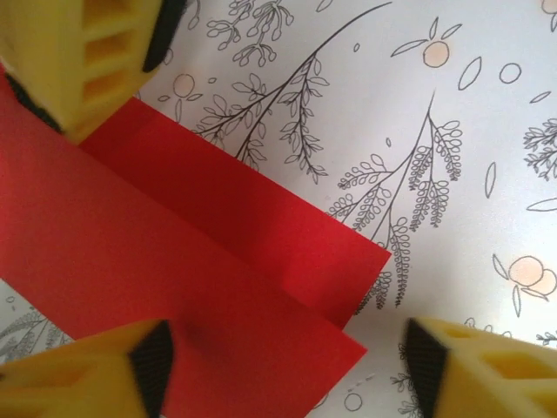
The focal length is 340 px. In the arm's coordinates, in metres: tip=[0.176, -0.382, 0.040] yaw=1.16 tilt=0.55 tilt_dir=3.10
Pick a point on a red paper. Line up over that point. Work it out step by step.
Red paper: at (325, 265)
Where the gripper would land: (302, 312)
Gap right in the picture: about 0.008 m
Gap up in the picture: about 0.016 m
Picture right, in the arm's axes = (cos(yaw), sin(yaw)) = (cos(1.16), sin(1.16)) = (0.399, 0.917)
Picture up, in the arm's axes = (-sin(yaw), cos(yaw)) = (-0.917, 0.399)
Move = gap right * picture right + gap up * picture up = 0.008 * (0.399, 0.917) + 0.016 * (-0.917, 0.399) = (-0.011, 0.014) m
Target = tip + move = (0.176, -0.382) + (-0.011, 0.014) = (0.165, -0.368) m
Length of the move = sqrt((-0.011)^2 + 0.014^2) = 0.018 m
Already lined up (within 0.02 m)? 0.018 < 0.02, so yes
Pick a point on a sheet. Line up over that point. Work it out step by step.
Sheet: at (403, 115)
Where the gripper would land: (302, 312)
Gap right in the picture: about 0.035 m
Gap up in the picture: about 0.065 m
Picture right, in the arm's axes = (cos(yaw), sin(yaw)) = (cos(1.16), sin(1.16)) = (0.399, 0.917)
Picture up, in the arm's axes = (-sin(yaw), cos(yaw)) = (-0.917, 0.399)
Move = gap right * picture right + gap up * picture up = 0.035 * (0.399, 0.917) + 0.065 * (-0.917, 0.399) = (-0.046, 0.058) m
Target = tip + move = (0.176, -0.382) + (-0.046, 0.058) = (0.130, -0.324) m
Length of the move = sqrt((-0.046)^2 + 0.058^2) = 0.074 m
Already lined up (within 0.02 m)? 0.074 >= 0.02, so no
